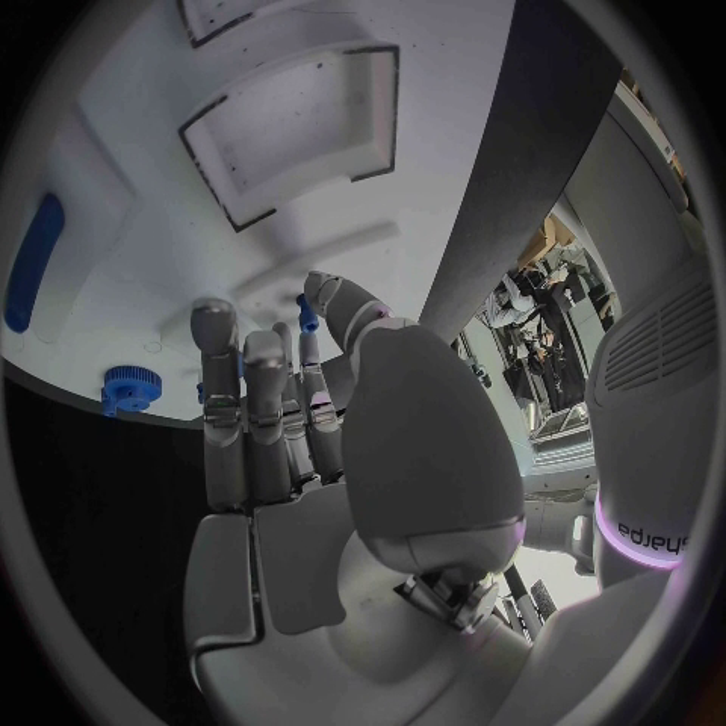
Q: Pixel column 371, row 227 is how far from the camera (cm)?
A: approx. 11.1 centimetres
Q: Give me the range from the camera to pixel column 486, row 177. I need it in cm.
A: approx. 10.1 centimetres
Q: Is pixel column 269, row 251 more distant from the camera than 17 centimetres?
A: no
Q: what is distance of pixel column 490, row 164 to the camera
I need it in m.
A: approx. 0.092 metres
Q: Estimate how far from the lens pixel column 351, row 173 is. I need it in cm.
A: approx. 6.5 centimetres
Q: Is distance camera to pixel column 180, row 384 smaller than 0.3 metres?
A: yes
